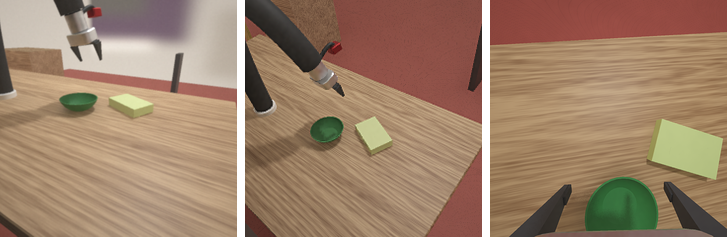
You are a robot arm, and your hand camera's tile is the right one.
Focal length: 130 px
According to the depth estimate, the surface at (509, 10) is 48.6 inches from the camera.
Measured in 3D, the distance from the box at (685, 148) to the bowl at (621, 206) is 6.3 inches.
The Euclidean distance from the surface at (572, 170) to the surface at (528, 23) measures 58.6 inches.
